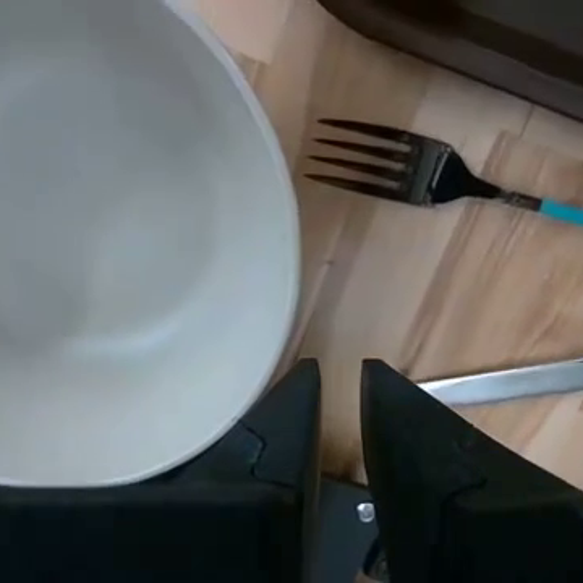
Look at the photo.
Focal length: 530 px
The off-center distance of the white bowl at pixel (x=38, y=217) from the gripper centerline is 0.12 meters to the left.
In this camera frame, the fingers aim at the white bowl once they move up.
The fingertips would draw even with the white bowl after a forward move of 0.11 meters.
